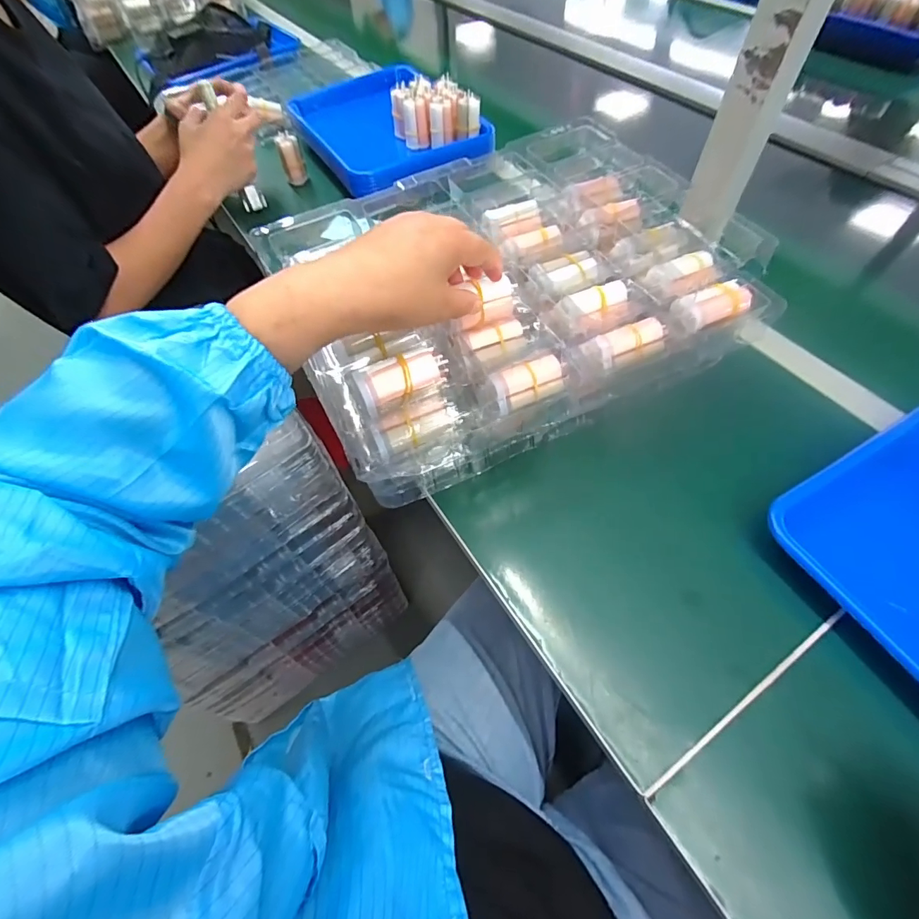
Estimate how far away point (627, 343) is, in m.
0.368
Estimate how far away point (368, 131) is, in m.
0.733
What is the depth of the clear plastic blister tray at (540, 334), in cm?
42.3
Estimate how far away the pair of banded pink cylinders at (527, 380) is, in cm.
36.4
